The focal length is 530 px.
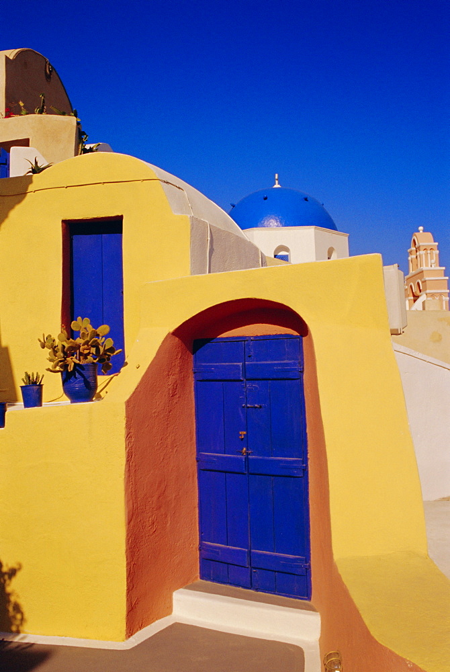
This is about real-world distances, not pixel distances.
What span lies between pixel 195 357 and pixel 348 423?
6.40 feet

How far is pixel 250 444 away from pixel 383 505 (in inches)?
62.7

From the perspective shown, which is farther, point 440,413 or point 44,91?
point 44,91

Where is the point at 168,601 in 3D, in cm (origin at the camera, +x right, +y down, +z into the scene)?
(-54, 256, 506)

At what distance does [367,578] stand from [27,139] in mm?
7161

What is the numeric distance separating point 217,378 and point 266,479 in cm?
111

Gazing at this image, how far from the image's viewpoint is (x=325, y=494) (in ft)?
14.0

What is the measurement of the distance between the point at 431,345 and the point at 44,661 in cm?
1126

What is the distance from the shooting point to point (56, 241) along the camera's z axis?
20.0 feet

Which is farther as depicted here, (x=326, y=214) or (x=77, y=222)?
(x=326, y=214)

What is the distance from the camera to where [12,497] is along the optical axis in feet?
16.2

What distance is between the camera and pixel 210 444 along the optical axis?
17.9 ft

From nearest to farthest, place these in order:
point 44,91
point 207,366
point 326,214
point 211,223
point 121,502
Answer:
point 121,502, point 207,366, point 211,223, point 44,91, point 326,214

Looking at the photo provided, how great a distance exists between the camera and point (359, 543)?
12.7 ft

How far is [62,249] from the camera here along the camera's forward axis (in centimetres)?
609

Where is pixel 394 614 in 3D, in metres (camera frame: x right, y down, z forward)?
(0.93, 1.52, 2.88)

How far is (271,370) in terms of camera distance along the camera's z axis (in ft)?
17.0

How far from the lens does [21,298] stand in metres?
6.16

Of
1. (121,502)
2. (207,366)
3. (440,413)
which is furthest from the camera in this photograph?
(440,413)

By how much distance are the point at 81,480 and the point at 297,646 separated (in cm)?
236

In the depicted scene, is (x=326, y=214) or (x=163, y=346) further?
(x=326, y=214)

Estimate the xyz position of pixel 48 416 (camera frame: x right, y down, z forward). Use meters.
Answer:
(-1.63, 0.74, 4.87)

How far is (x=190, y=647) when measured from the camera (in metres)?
4.52
